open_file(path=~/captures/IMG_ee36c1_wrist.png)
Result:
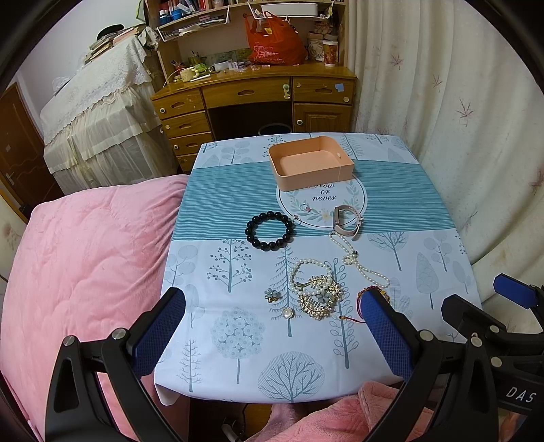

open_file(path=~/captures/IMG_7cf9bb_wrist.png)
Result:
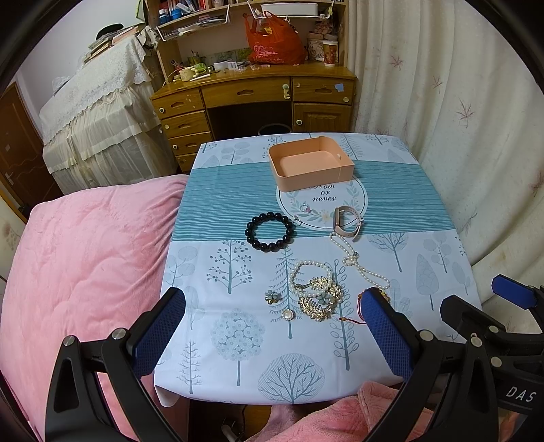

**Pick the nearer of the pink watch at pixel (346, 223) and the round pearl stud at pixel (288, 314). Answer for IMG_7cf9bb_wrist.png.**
round pearl stud

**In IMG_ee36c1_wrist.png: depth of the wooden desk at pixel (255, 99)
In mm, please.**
979

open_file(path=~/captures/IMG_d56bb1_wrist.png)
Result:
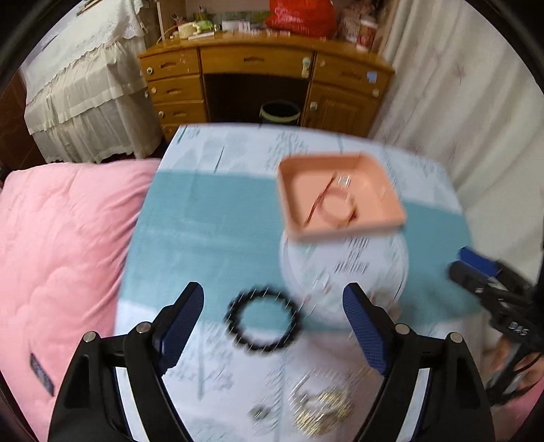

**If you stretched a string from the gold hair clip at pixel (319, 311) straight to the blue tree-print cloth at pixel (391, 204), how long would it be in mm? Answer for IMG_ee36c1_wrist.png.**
292

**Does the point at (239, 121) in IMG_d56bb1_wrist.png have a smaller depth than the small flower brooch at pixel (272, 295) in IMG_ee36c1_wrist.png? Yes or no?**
no

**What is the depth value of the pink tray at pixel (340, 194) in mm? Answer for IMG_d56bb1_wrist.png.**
321

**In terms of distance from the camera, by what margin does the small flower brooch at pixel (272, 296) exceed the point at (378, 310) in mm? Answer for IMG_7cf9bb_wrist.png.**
240

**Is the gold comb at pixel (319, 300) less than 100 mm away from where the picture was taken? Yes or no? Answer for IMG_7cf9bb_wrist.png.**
no

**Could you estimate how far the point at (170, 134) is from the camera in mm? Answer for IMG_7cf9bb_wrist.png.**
1161

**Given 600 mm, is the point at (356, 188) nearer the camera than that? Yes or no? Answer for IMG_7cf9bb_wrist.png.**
yes

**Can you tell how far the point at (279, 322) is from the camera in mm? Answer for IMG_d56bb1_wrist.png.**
239

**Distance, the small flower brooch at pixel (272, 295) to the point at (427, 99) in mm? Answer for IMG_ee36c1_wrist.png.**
696

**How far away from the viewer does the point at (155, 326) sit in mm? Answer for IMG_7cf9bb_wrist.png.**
76

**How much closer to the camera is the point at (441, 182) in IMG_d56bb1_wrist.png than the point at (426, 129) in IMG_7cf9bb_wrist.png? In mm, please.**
101

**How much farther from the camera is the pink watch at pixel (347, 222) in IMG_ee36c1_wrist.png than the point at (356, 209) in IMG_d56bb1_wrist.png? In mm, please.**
91

